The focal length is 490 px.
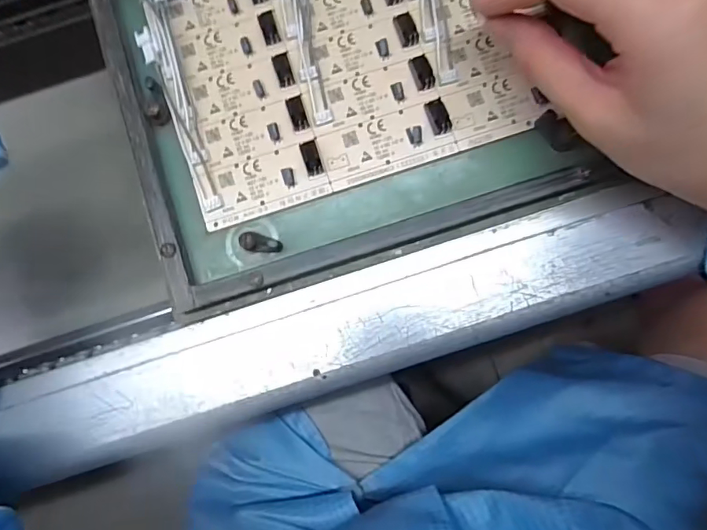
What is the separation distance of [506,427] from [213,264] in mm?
335

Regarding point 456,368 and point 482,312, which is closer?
point 482,312

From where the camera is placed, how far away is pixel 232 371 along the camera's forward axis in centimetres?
22.5

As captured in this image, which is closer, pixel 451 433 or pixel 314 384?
pixel 314 384

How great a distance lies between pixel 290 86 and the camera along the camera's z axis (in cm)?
24.5

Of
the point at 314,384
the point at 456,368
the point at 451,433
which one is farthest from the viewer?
the point at 456,368

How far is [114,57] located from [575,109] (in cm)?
21.5

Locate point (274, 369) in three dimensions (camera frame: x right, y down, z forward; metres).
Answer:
(-0.037, 0.047, 0.226)

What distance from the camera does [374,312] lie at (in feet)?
0.757

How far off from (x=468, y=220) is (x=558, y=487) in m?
0.303

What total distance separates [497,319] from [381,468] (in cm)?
25.5

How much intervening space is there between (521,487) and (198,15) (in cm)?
41.9

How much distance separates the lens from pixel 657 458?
0.463 metres

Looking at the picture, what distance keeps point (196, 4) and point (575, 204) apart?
8.51 inches

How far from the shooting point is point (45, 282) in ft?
1.156

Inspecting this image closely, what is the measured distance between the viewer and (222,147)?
0.244 meters

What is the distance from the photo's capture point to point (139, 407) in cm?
22.6

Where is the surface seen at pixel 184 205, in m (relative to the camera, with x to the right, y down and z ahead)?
(-0.086, -0.030, 0.243)

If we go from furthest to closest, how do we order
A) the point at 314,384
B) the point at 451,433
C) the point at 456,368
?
the point at 456,368 > the point at 451,433 > the point at 314,384

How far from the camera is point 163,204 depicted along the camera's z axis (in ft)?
0.759

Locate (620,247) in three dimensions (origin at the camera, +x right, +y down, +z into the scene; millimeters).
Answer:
(121, -9, 234)

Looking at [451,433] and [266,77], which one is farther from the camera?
[451,433]

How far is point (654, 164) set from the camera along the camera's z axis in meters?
0.201
